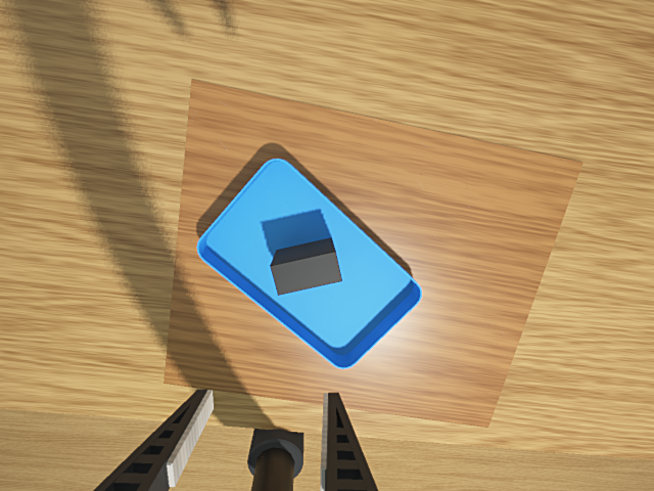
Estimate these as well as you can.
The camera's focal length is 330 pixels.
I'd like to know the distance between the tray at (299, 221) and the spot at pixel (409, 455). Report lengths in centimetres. 138.6 cm
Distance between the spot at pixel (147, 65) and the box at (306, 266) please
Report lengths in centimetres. 31.6 cm
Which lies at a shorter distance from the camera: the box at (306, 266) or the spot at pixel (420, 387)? the box at (306, 266)
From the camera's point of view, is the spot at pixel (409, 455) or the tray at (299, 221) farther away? the spot at pixel (409, 455)
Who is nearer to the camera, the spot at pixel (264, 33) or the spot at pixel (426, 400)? the spot at pixel (264, 33)
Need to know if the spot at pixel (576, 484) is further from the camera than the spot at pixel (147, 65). yes
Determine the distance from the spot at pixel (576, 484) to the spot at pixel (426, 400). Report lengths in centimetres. 157.6 cm
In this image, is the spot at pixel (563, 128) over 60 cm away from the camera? no
